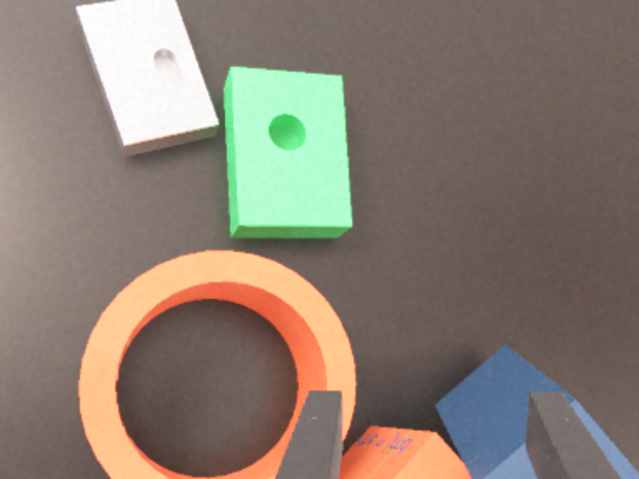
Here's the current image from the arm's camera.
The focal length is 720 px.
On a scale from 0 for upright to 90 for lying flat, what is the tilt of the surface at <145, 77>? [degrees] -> approx. 90 deg
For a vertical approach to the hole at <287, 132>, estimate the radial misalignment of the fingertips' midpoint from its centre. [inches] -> approx. 4.7 in
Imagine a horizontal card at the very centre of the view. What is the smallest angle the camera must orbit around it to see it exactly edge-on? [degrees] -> approx. 71 deg
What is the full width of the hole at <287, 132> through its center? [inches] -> approx. 0.7 in
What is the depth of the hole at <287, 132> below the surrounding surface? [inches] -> approx. 0.6 in
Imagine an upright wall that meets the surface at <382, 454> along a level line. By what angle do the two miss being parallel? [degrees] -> approx. 0 deg
